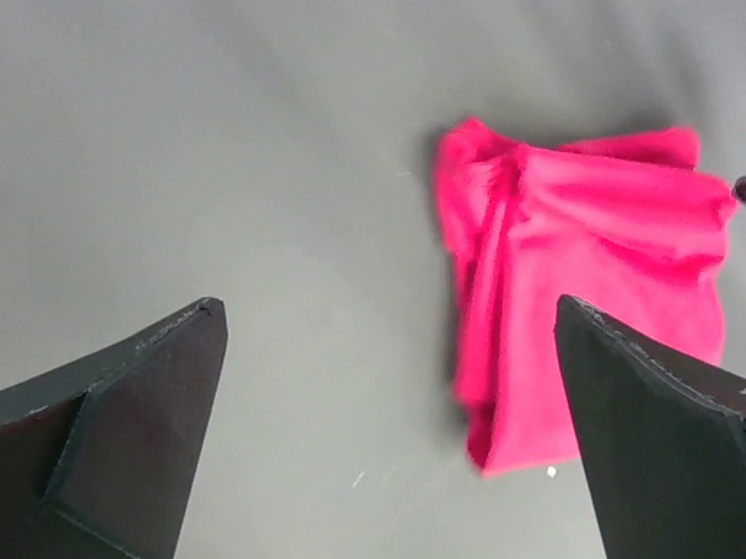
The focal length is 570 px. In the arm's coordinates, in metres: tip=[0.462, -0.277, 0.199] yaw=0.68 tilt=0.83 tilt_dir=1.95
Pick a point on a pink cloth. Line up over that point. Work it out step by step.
Pink cloth: at (610, 222)
Spot straight below the gripper: (291, 246)
Error right in the image ≈ 0.181 m
Error up in the image ≈ 0.013 m
Image right, in the arm's axes = (cos(yaw), sin(yaw)) = (cos(0.68), sin(0.68)) = (0.778, 0.629)
Image up, in the arm's axes = (-sin(yaw), cos(yaw)) = (-0.629, 0.778)
Move = error right · image right + error up · image up = 0.181 · (0.778, 0.629) + 0.013 · (-0.629, 0.778) = (0.133, 0.124) m
New position = tip + move = (0.462, -0.277) + (0.133, 0.124) = (0.595, -0.153) m
Distance to move = √(0.133² + 0.124²) = 0.182 m
Lined up to begin with (within 0.02 m)? 0.182 ≥ 0.02, so no
